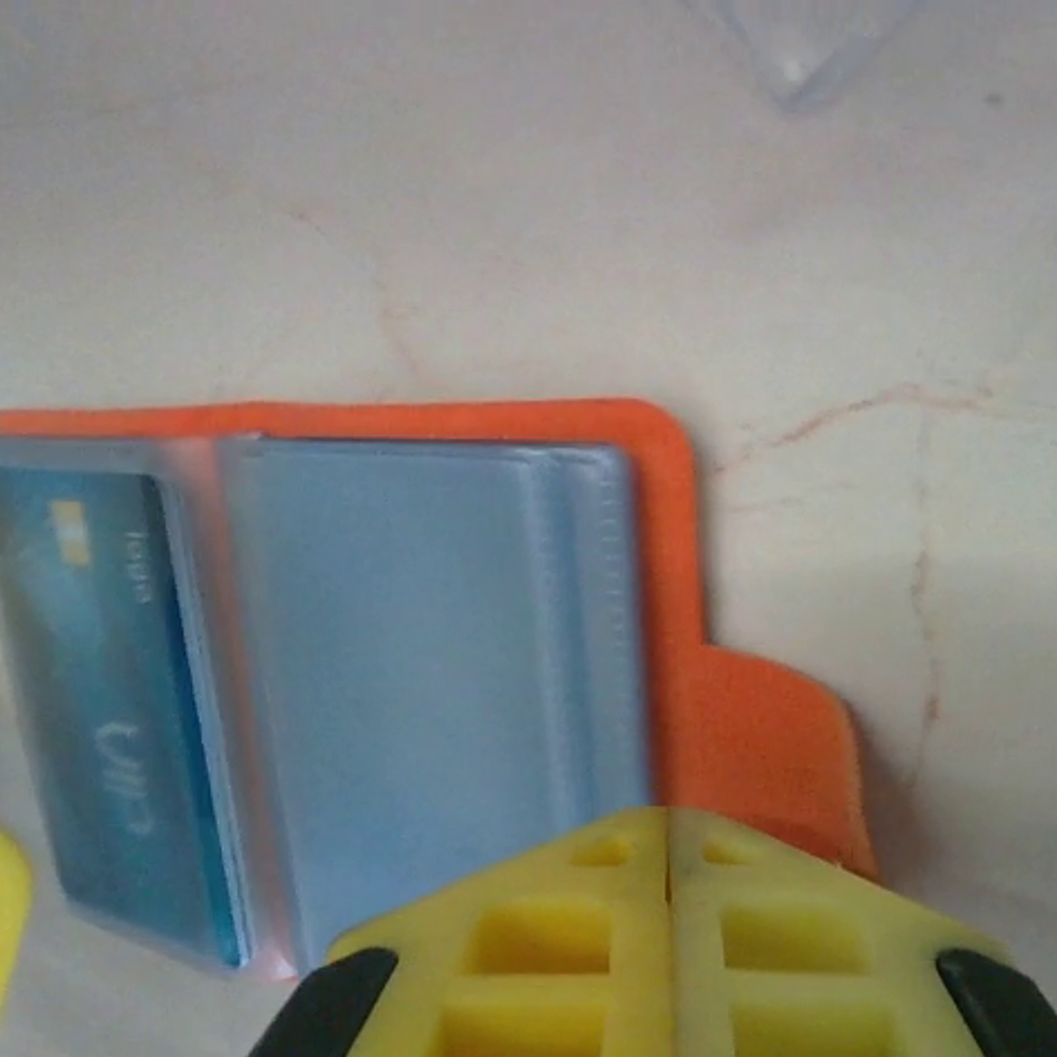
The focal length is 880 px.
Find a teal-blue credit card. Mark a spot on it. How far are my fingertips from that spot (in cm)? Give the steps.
Where the fingertips would meet: at (666, 852), depth: about 9.4 cm
Teal-blue credit card: at (79, 536), depth: about 14.3 cm
Forward = object depth - fingertip depth = 14.3 - 9.4 = 4.9 cm
Right of the fingertips: about -9.5 cm
Down from the fingertips: about -3.4 cm
Total distance = sqrt(forward^2 + right^2 + down^2) = sqrt(4.9^2 + (-9.5)^2 + (-3.4)^2) = 11.2 cm
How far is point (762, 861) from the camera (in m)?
0.078
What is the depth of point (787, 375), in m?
0.097
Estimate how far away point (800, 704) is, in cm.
10.3
